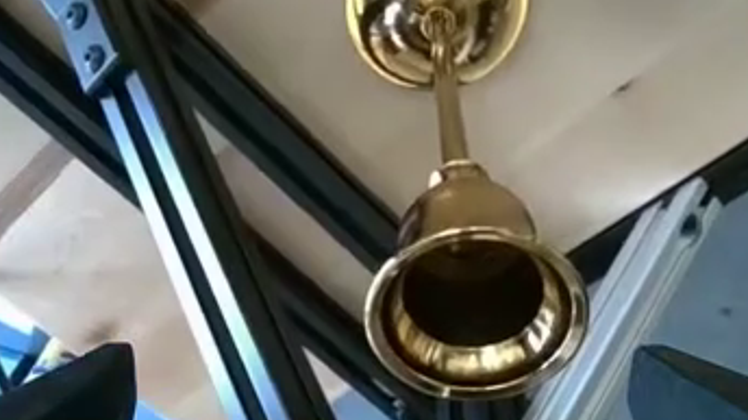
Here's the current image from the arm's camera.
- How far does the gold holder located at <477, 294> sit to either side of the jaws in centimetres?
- right: 1.7 cm
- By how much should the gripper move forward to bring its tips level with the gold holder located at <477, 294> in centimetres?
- 1.4 cm
